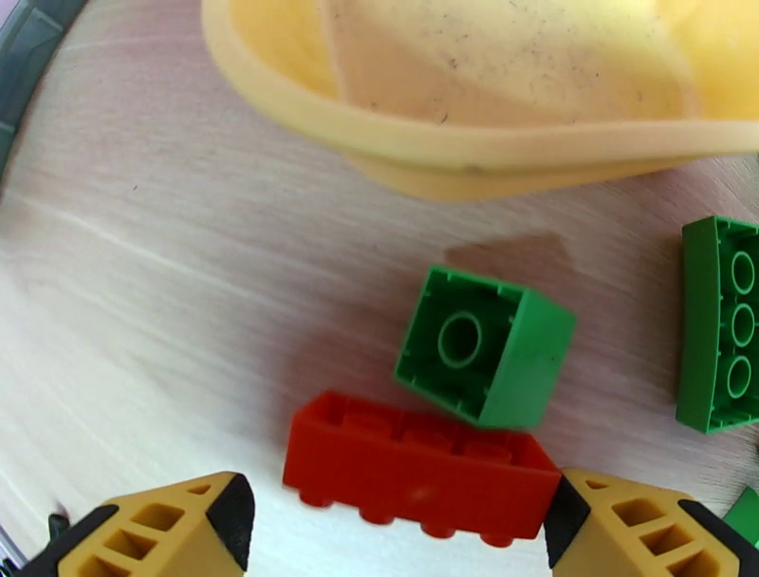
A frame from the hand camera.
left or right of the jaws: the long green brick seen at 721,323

Hmm, right.

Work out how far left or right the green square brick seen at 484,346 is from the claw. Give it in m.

Maybe 0.02 m to the right.

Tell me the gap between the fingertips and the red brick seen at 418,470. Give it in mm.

Close to 15 mm.

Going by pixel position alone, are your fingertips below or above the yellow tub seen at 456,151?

In the picture, the fingertips are below the yellow tub seen at 456,151.

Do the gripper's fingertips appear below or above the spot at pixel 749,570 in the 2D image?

The gripper's fingertips appear above the spot at pixel 749,570 in the 2D image.

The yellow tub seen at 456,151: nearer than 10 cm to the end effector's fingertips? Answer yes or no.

Yes.

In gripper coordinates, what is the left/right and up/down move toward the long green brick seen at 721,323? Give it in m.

The gripper should go 0.10 m to the right and 0.04 m up.

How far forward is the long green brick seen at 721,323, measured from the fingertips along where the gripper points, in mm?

I'd say 15 mm.

